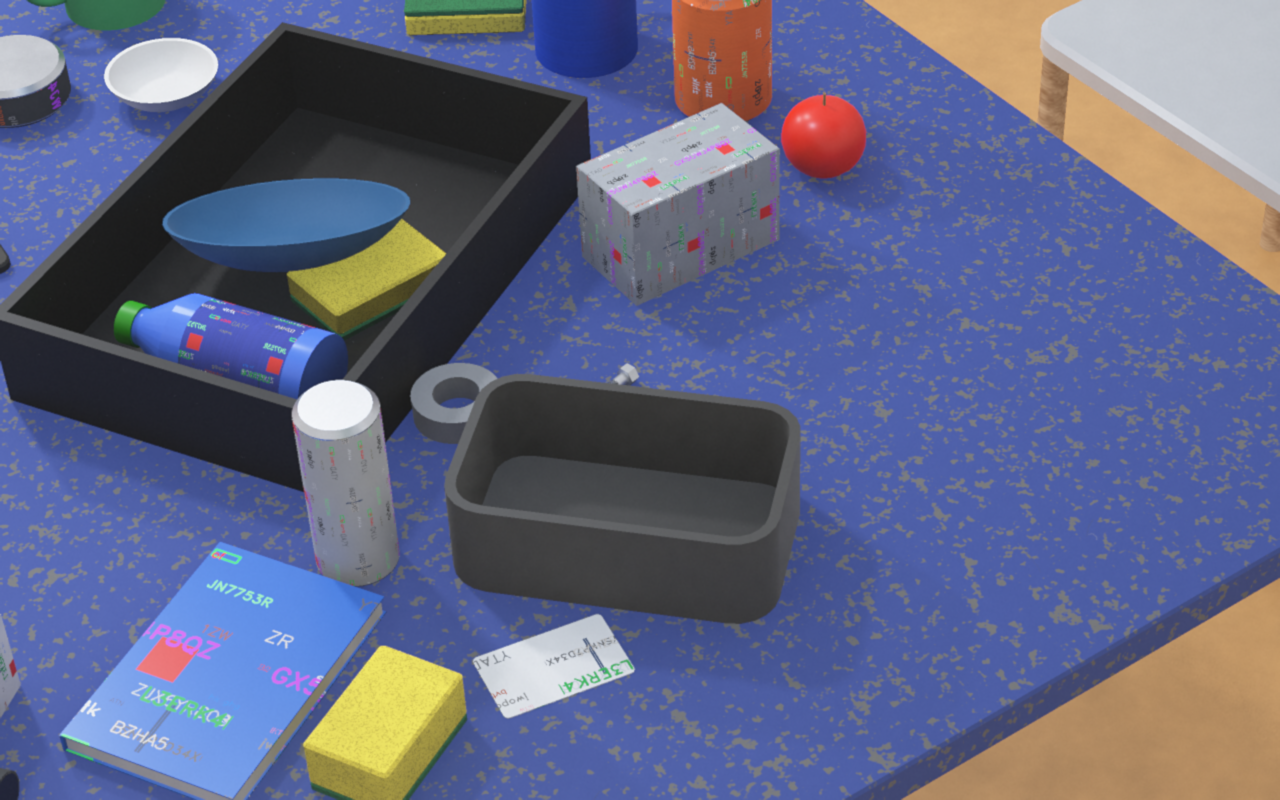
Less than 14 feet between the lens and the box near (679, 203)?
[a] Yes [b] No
a
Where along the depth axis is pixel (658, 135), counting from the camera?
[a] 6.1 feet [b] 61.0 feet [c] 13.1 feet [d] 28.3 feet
a
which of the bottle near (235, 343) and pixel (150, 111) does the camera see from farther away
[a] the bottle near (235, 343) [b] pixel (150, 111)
b
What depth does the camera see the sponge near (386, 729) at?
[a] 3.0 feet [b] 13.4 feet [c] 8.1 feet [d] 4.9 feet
d
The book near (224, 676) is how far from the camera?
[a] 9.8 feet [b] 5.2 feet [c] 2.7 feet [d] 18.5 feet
b
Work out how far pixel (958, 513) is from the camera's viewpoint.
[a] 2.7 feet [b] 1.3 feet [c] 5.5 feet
c
